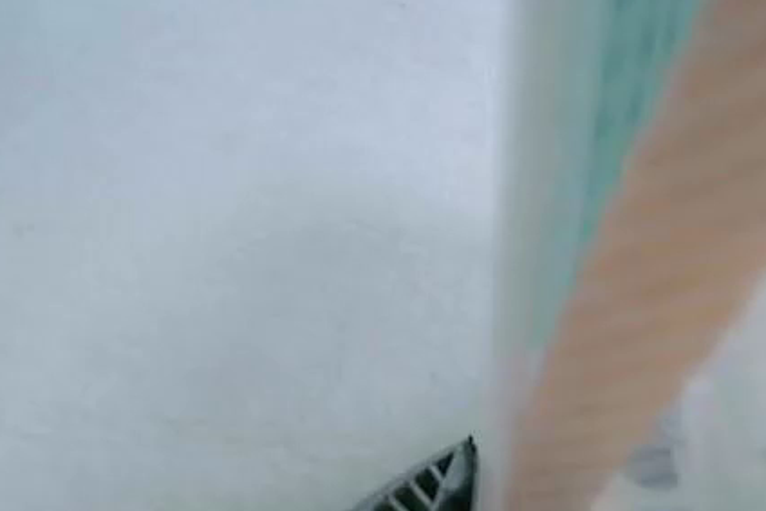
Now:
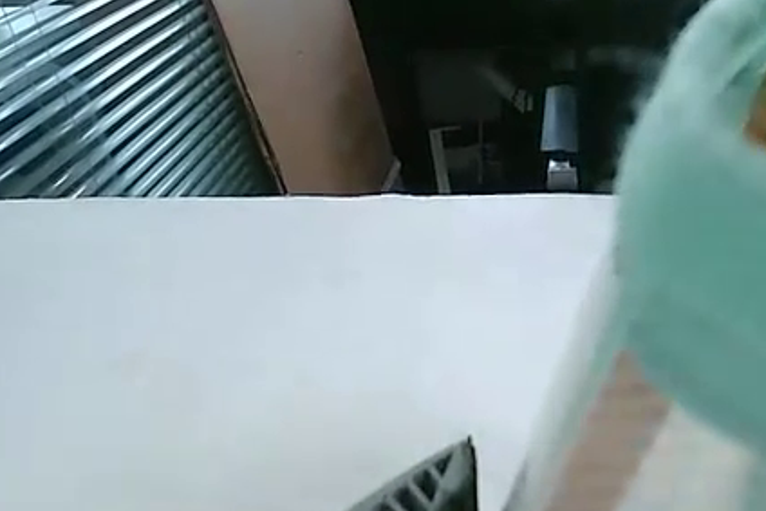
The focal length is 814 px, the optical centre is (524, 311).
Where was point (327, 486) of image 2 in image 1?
[420, 292]
